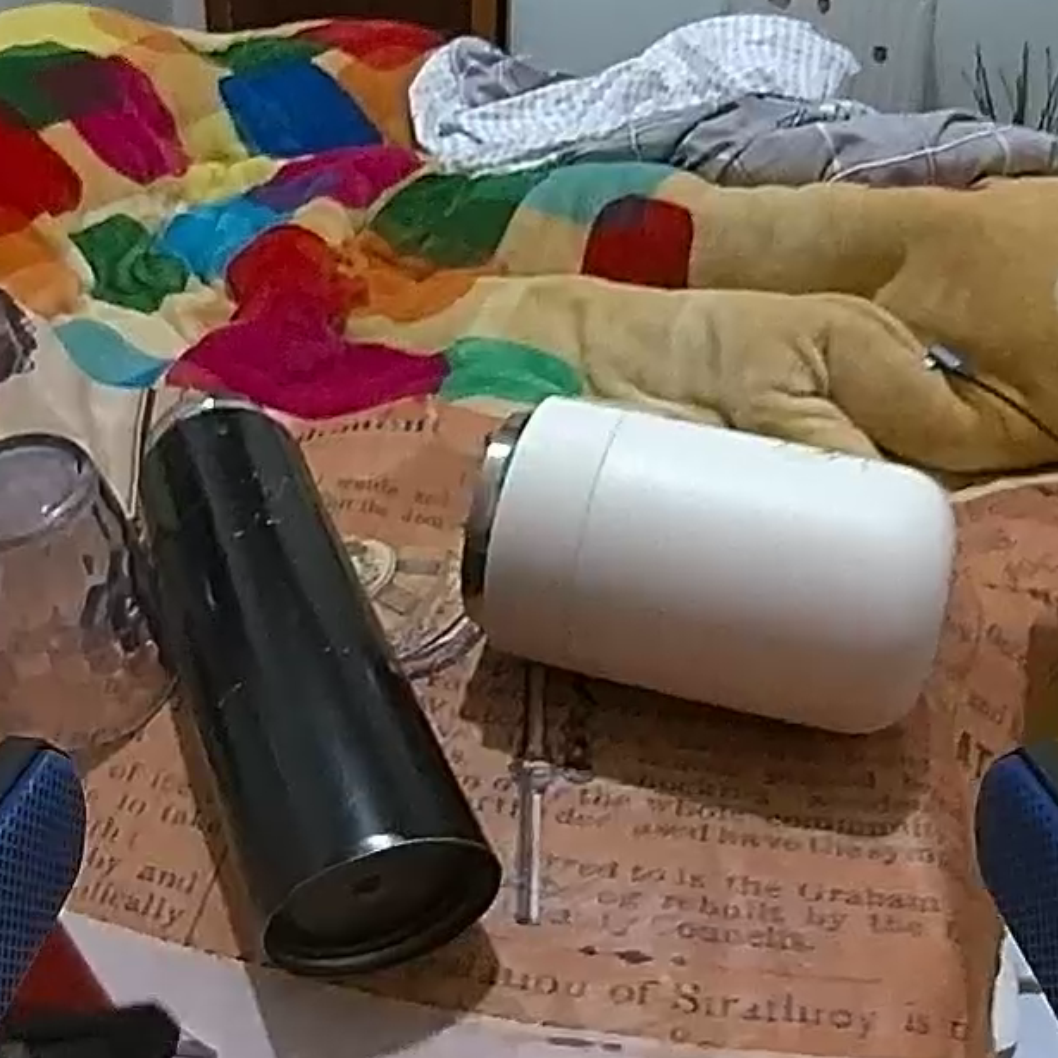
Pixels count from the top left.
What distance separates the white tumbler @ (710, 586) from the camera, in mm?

293 mm

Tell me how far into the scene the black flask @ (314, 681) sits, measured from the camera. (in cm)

26.9 cm

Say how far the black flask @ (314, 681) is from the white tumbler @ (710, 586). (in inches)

4.4 in

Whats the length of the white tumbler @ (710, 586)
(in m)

0.140 m

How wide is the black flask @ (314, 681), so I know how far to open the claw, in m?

0.059 m

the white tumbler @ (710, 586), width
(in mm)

80 mm

